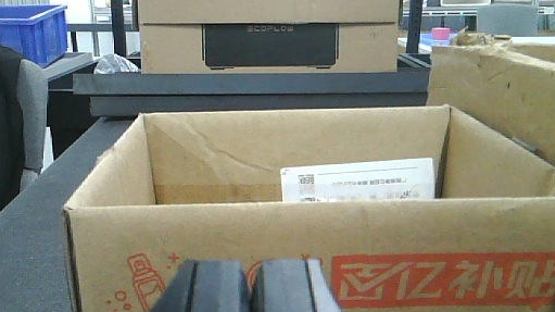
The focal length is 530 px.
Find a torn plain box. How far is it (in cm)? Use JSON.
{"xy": [530, 101], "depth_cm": 28.6}
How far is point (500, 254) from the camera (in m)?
0.217
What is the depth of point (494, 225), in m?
0.214
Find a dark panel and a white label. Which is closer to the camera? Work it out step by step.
Dark panel: at (270, 47), depth: about 96.3 cm
White label: at (358, 179), depth: about 34.6 cm
Comparison: 34.6 < 96.3
Answer: white label
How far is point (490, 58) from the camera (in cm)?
33.1
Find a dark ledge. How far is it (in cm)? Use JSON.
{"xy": [253, 90], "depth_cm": 95.0}
